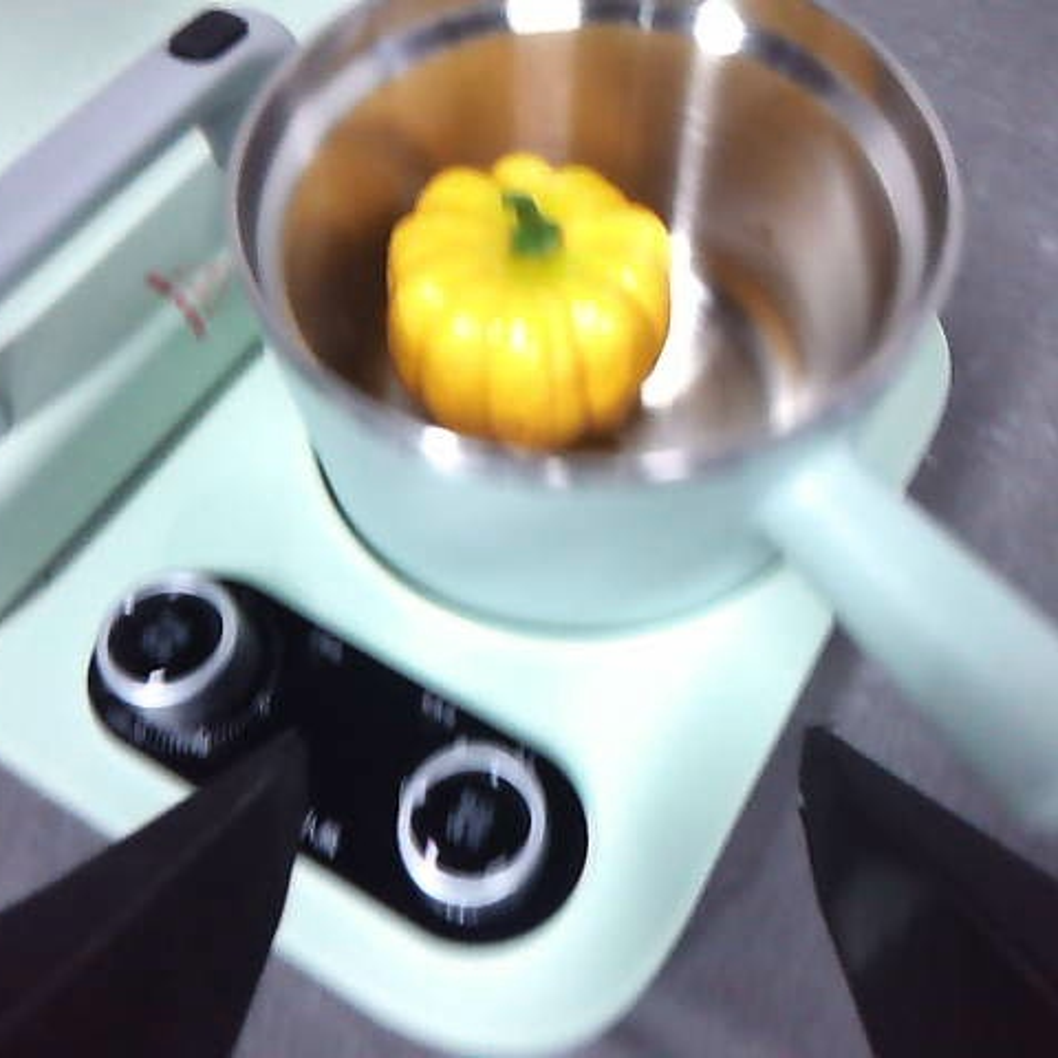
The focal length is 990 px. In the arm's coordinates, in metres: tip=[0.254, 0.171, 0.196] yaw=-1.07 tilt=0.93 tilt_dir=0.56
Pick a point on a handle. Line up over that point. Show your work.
Handle: at (1012, 693)
Spot straight below the gripper: (584, 939)
Error right in the image ≈ 0.080 m
Error up in the image ≈ 0.031 m
Image right, in the arm's axes = (cos(yaw), sin(yaw)) = (cos(-1.07), sin(-1.07)) = (0.480, -0.877)
Image up, in the arm's axes = (-sin(yaw), cos(yaw)) = (0.877, 0.480)
Move = error right × image right + error up × image up = 0.080 × (0.480, -0.877) + 0.031 × (0.877, 0.480) = (0.066, -0.055) m
New position = tip + move = (0.254, 0.171) + (0.066, -0.055) = (0.320, 0.116) m
Length of the move = √(0.066² + (-0.055)²) = 0.086 m
Lined up before moving (within 0.02 m)? 0.086 ≥ 0.02, so no
